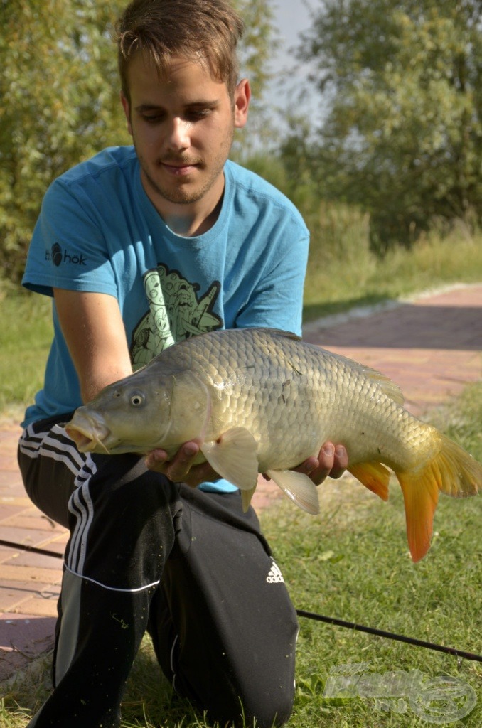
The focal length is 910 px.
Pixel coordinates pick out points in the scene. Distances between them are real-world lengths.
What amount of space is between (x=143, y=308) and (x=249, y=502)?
63 cm

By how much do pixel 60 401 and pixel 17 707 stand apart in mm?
744

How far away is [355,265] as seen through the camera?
1130 cm

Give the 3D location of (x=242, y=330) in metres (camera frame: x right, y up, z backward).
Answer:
(0.00, 0.07, -1.84)

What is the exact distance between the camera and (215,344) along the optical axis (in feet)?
5.77

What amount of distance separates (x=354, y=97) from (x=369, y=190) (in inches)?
120

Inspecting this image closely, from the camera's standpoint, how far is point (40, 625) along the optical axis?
7.93ft

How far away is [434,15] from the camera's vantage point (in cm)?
1956

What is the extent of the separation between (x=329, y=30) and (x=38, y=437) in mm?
21703

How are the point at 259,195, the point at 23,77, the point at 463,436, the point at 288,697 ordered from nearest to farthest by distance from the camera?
1. the point at 288,697
2. the point at 259,195
3. the point at 463,436
4. the point at 23,77

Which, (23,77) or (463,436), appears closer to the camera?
(463,436)

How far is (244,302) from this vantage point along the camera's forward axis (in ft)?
7.84

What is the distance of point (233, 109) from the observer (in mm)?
2365

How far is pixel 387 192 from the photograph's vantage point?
21.4 m

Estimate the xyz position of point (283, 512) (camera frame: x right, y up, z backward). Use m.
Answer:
(0.15, -0.53, -3.26)

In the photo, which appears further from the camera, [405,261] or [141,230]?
[405,261]

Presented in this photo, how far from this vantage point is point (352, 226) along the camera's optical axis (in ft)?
40.2

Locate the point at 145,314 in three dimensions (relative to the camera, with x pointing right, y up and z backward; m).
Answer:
(-0.24, 0.12, -2.27)

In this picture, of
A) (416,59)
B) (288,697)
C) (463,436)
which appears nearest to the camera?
(288,697)

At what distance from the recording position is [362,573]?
268 centimetres

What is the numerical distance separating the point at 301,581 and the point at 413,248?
11.0 meters

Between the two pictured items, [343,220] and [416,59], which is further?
[416,59]

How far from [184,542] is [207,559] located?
0.30ft
